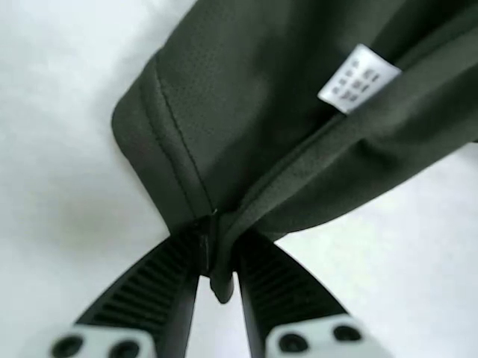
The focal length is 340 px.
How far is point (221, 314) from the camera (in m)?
0.151
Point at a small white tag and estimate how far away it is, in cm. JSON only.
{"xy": [358, 74], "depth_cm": 9.8}
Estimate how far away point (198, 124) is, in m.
0.105
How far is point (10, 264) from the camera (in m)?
0.136
